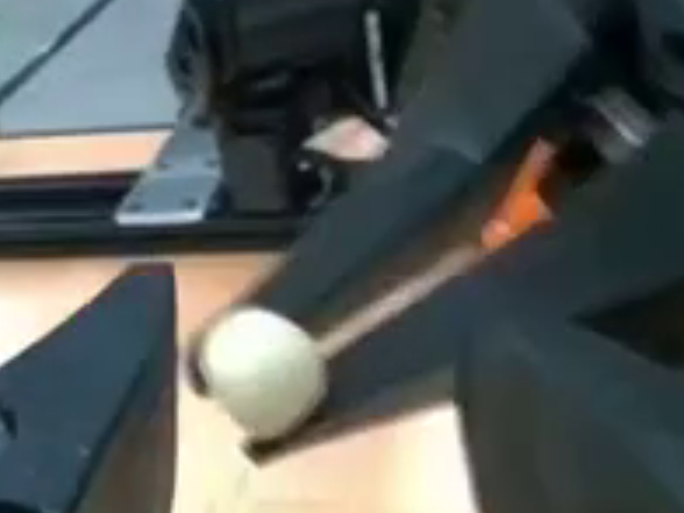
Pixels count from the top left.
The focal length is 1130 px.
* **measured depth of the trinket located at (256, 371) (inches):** 6
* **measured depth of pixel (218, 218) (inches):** 24
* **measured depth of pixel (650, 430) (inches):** 3
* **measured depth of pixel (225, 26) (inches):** 21
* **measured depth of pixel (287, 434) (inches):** 6
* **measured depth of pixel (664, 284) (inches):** 6
